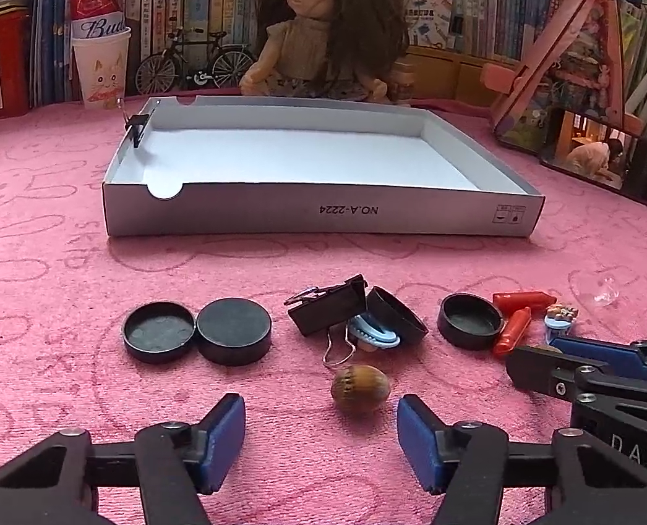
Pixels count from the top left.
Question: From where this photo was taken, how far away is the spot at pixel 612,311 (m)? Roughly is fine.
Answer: Close to 0.26 meters.

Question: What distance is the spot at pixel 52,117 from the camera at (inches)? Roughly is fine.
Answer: Around 19 inches.

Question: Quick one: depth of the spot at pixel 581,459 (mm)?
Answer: Maybe 83 millimeters.

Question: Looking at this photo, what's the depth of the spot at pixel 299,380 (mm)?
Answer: 188 millimeters, roughly.

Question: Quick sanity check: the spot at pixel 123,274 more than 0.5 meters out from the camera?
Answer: No

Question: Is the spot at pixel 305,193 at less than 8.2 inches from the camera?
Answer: No

